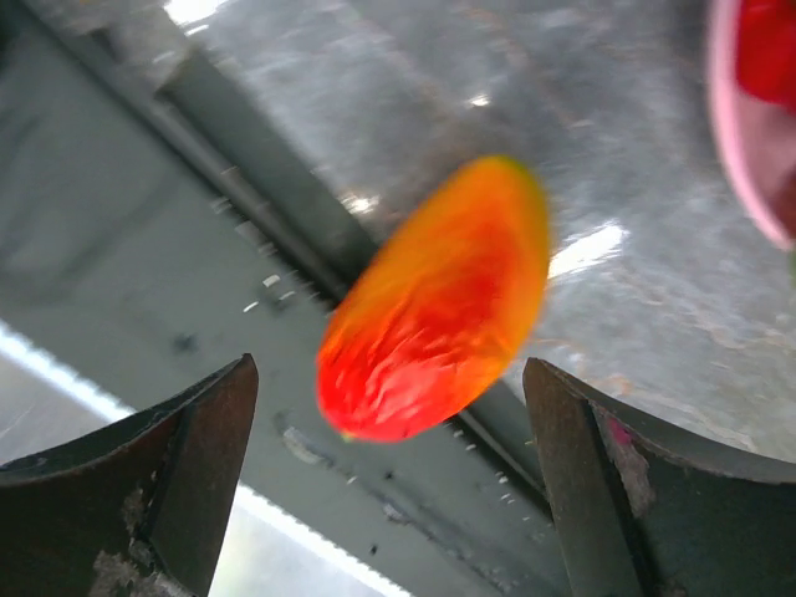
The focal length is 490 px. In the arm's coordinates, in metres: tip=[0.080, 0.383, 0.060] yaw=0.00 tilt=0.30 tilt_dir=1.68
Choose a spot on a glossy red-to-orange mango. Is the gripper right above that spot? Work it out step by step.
Glossy red-to-orange mango: at (437, 299)
Going straight down, the gripper lands at: (389, 367)
Gap right in the image ≈ 0.013 m
Gap up in the image ≈ 0.022 m
Image right, in the arm's axes = (cos(yaw), sin(yaw)) = (cos(0.00), sin(0.00)) = (1.000, 0.000)
Image up, in the arm's axes = (-sin(yaw), cos(yaw)) = (0.000, 1.000)
Move = gap right * image right + gap up * image up = 0.013 * (1.000, 0.000) + 0.022 * (0.000, 1.000) = (0.013, 0.022) m
New position = tip + move = (0.080, 0.383) + (0.013, 0.022) = (0.093, 0.405) m
Length of the move = sqrt(0.013^2 + 0.022^2) = 0.026 m
Lined up (within 0.02 m)? 0.026 >= 0.02, so no
